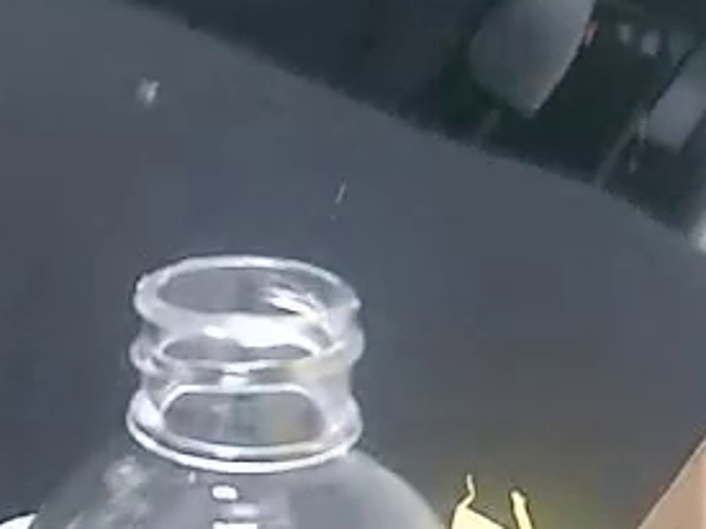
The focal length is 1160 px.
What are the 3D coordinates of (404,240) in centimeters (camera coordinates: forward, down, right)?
(38.9, -0.8, 1.7)

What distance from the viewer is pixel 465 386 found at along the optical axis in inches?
13.53

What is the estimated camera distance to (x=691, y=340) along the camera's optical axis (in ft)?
1.328

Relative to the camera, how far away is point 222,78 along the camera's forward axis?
42.8cm

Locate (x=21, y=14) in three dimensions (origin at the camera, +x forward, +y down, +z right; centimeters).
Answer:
(41.4, -9.0, -11.9)

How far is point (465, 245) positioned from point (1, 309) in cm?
16.6

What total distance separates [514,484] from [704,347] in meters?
0.115

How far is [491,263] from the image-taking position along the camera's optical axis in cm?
39.8

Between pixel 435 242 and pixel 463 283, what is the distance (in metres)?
0.020

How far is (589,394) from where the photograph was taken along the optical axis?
1.190ft

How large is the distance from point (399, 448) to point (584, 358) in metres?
0.087

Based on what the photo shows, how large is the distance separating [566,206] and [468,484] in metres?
0.158

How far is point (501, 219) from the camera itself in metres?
0.420

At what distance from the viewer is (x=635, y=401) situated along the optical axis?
1.208 ft

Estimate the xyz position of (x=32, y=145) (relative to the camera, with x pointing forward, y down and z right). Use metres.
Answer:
(0.356, -0.037, -0.099)

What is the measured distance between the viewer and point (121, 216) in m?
0.345

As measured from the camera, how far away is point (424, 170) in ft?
1.400
